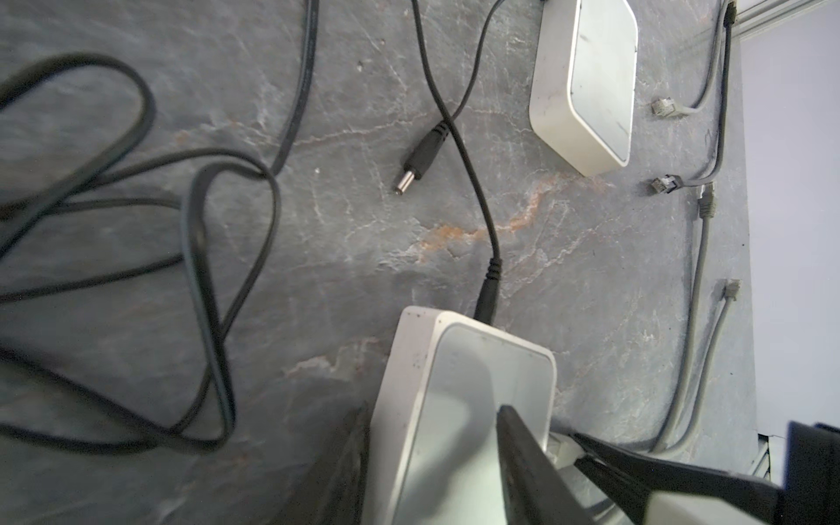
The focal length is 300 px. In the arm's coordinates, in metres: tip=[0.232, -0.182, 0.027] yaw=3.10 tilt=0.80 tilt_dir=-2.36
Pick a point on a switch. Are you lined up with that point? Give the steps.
Switch: at (468, 399)
Where the gripper would land if lowered straight down: (422, 429)
Error right in the image ≈ 0.008 m
Error up in the image ≈ 0.010 m
Image right, in the arm's axes = (cos(yaw), sin(yaw)) = (cos(3.10), sin(3.10)) = (-0.999, 0.042)
Image up, in the arm's axes = (-sin(yaw), cos(yaw)) = (-0.042, -0.999)
Move = error right × image right + error up × image up = 0.008 × (-0.999, 0.042) + 0.010 × (-0.042, -0.999) = (-0.008, -0.010) m
Goal = tip + move = (0.232, -0.182) + (-0.008, -0.010) = (0.224, -0.192) m
Length of the move = √((-0.008)² + (-0.010)²) = 0.013 m
Lined up (within 0.02 m)? 0.013 < 0.02, so yes
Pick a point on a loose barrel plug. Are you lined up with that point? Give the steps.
Loose barrel plug: at (418, 163)
Where the gripper would land if lowered straight down: (422, 429)
Error right in the image ≈ 0.003 m
Error up in the image ≈ 0.085 m
Image right, in the arm's axes = (cos(yaw), sin(yaw)) = (cos(3.10), sin(3.10)) = (-0.999, 0.042)
Image up, in the arm's axes = (-sin(yaw), cos(yaw)) = (-0.042, -0.999)
Move = error right × image right + error up × image up = 0.003 × (-0.999, 0.042) + 0.085 × (-0.042, -0.999) = (-0.007, -0.085) m
Goal = tip + move = (0.232, -0.182) + (-0.007, -0.085) = (0.225, -0.267) m
Length of the move = √((-0.007)² + (-0.085)²) = 0.085 m
Lined up (within 0.02 m)? 0.085 ≥ 0.02, so no
